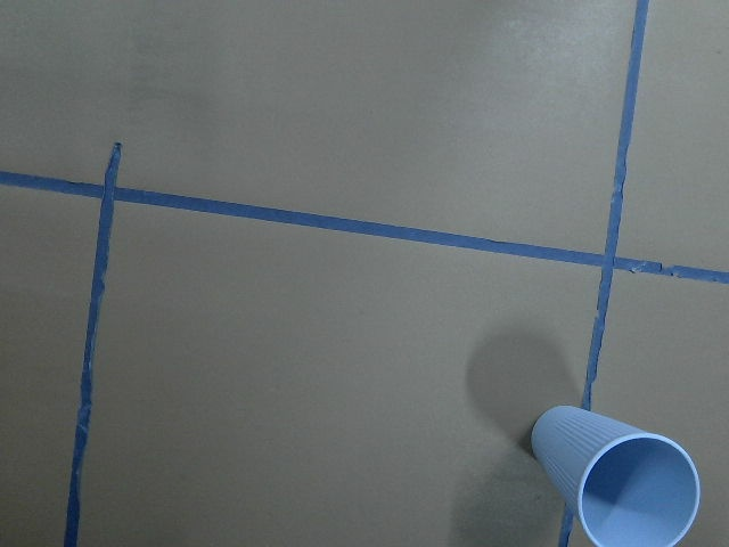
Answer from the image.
* **pixel (560,94) depth from viewpoint (centimeters):** 42.9
* **3D distance between pixel (350,226) and pixel (262,230) (centimeters):** 6.8
* **depth at pixel (198,417) (centimeters):** 41.3
* **pixel (385,401) depth (from camera) (centimeters):** 42.7
* **pixel (198,451) camera depth (centimeters):** 41.4
